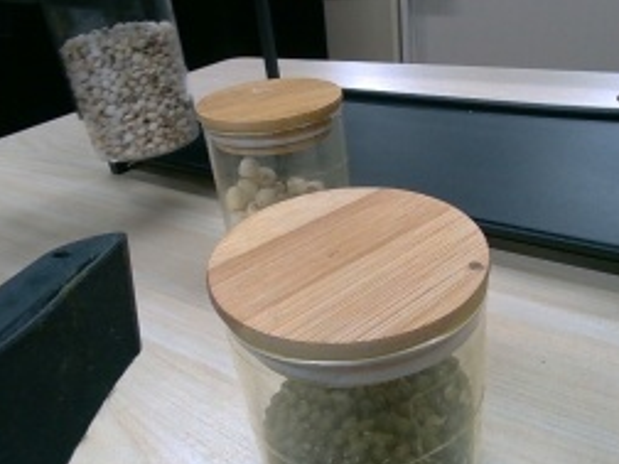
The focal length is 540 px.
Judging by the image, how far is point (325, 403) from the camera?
0.126 meters

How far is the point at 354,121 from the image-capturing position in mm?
481

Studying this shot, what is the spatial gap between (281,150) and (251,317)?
0.142 m

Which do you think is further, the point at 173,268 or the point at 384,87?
the point at 384,87

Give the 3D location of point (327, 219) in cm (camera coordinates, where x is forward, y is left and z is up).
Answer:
(16.0, -0.6, 0.4)

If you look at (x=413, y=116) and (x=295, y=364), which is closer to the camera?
(x=295, y=364)

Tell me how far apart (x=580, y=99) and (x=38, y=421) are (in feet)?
1.756

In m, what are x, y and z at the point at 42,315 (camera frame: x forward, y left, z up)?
(0.070, 0.034, -0.011)

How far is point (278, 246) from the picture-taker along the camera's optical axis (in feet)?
0.492

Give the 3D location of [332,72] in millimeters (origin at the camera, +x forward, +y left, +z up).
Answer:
(695, -32, 210)

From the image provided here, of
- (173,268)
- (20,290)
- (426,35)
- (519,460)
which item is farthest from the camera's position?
(426,35)

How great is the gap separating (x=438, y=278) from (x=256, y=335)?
0.046 metres

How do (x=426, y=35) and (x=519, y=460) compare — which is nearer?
(x=519, y=460)

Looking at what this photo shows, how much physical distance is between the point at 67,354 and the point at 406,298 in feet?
0.243

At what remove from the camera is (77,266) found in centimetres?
8.0

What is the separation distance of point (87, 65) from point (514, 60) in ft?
6.217

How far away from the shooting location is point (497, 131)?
0.423 metres

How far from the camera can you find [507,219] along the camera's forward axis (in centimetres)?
29.6

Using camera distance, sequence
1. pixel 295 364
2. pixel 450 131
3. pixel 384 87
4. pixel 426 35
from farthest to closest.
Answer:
pixel 426 35, pixel 384 87, pixel 450 131, pixel 295 364

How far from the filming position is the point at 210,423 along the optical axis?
0.665ft

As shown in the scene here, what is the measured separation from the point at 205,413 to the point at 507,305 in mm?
137

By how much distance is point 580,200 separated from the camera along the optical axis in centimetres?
30.7

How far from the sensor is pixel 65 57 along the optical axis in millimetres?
334
